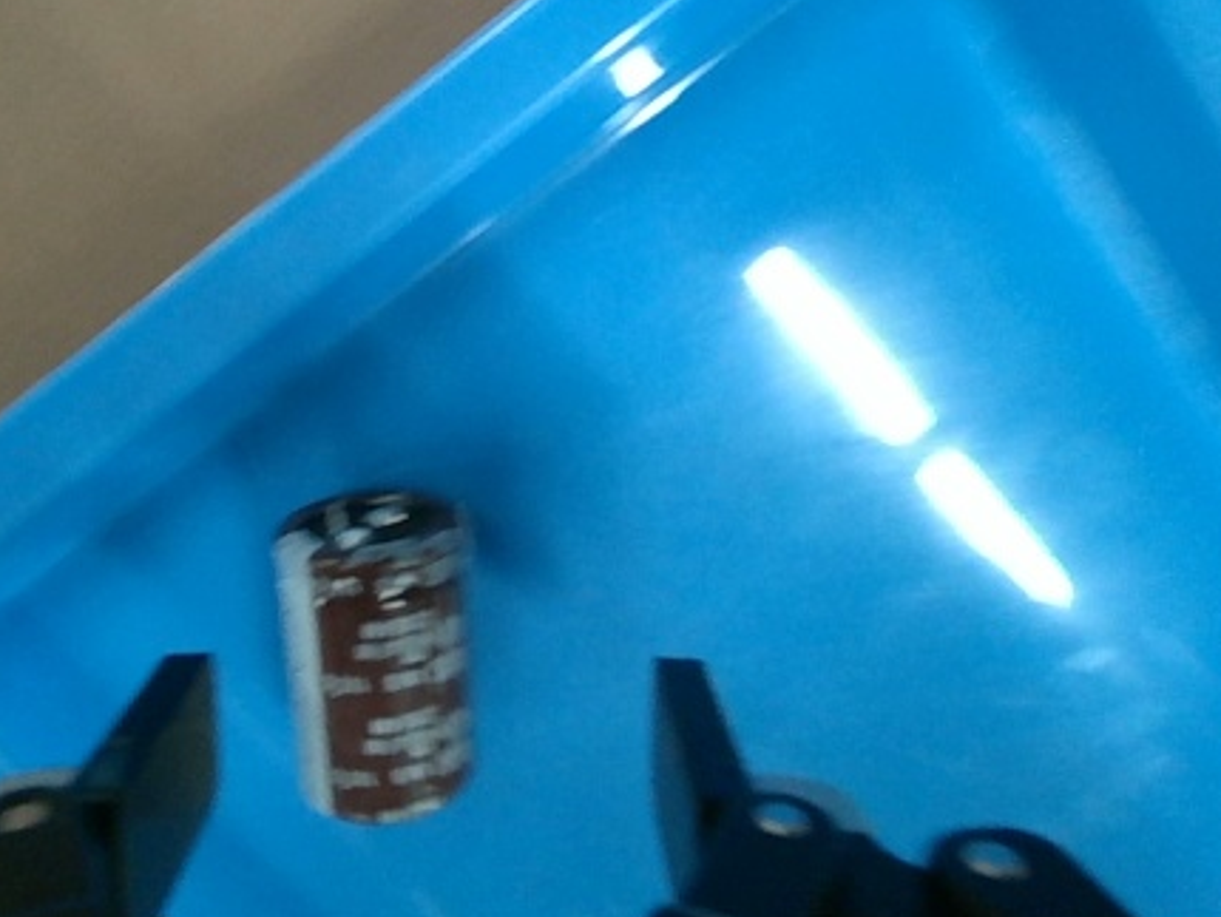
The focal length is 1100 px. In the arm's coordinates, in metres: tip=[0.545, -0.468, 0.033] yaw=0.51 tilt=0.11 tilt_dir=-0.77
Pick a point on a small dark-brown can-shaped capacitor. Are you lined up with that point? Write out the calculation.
Small dark-brown can-shaped capacitor: at (367, 560)
Spot straight below the gripper: (433, 704)
Error right in the picture ≈ -0.009 m
Error up in the picture ≈ 0.025 m
Picture right, in the arm's axes = (cos(yaw), sin(yaw)) = (cos(0.51), sin(0.51)) = (0.873, 0.488)
Picture up, in the arm's axes = (-sin(yaw), cos(yaw)) = (-0.488, 0.873)
Move = error right × picture right + error up × picture up = -0.009 × (0.873, 0.488) + 0.025 × (-0.488, 0.873) = (-0.020, 0.017) m
New position = tip + move = (0.545, -0.468) + (-0.020, 0.017) = (0.525, -0.451) m
Distance to move = √((-0.020)² + 0.017²) = 0.026 m
Lined up (within 0.02 m)? 0.026 ≥ 0.02, so no
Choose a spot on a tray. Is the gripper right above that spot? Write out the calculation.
Tray: at (873, 290)
Spot straight below the gripper: (433, 704)
Error right in the picture ≈ 0.076 m
Error up in the picture ≈ 0.062 m
Picture right, in the arm's axes = (cos(yaw), sin(yaw)) = (cos(0.51), sin(0.51)) = (0.873, 0.488)
Picture up, in the arm's axes = (-sin(yaw), cos(yaw)) = (-0.488, 0.873)
Move = error right × picture right + error up × picture up = 0.076 × (0.873, 0.488) + 0.062 × (-0.488, 0.873) = (0.036, 0.091) m
New position = tip + move = (0.545, -0.468) + (0.036, 0.091) = (0.581, -0.377) m
Distance to move = √(0.036² + 0.091²) = 0.098 m
Lined up (within 0.02 m)? 0.098 ≥ 0.02, so no
